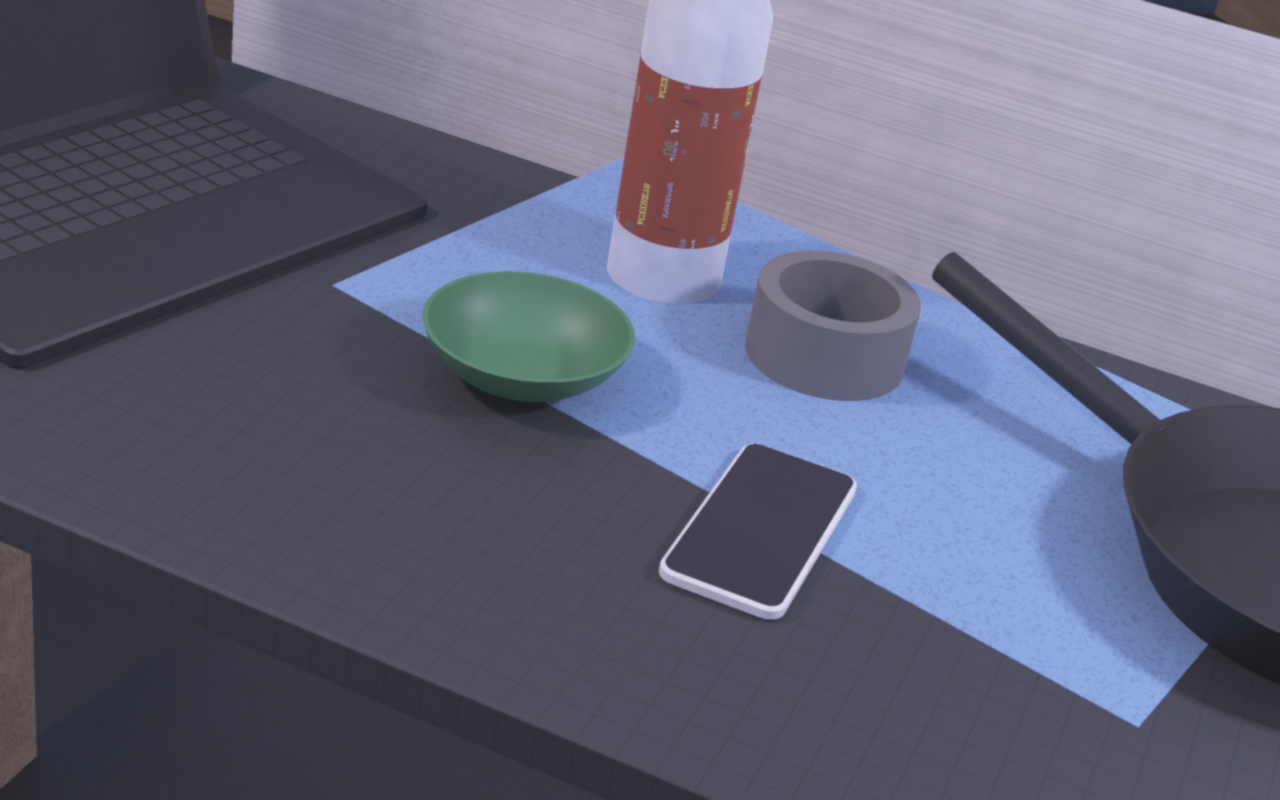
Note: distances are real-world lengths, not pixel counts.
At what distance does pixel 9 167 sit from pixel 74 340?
0.205 m

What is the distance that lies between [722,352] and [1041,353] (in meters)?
0.193

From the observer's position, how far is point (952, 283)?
1.163 m

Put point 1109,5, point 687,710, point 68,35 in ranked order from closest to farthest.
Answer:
point 687,710
point 68,35
point 1109,5

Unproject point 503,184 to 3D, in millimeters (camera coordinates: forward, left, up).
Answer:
(1329, 95, 150)

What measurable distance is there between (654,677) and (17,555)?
104.9cm

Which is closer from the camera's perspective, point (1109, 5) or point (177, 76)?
point (177, 76)

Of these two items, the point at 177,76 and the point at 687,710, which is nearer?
the point at 687,710

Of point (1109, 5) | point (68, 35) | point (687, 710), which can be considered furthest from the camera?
point (1109, 5)

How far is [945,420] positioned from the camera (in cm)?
114.9

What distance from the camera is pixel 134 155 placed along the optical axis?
125.5 centimetres

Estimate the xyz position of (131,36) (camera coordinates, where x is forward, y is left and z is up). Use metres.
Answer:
(1.305, 0.348, 0.249)

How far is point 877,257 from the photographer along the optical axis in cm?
168.8

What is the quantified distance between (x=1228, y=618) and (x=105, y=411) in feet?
1.964

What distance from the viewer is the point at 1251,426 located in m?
1.126

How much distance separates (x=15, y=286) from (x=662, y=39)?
0.404m

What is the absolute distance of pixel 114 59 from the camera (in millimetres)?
1297

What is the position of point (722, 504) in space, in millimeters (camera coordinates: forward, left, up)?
(1026, -44, -56)

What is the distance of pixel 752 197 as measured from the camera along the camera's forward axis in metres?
1.711

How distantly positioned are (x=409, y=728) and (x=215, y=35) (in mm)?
1870

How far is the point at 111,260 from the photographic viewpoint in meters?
1.139

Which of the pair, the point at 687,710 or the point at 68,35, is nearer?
the point at 687,710

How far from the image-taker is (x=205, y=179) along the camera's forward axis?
4.080 ft
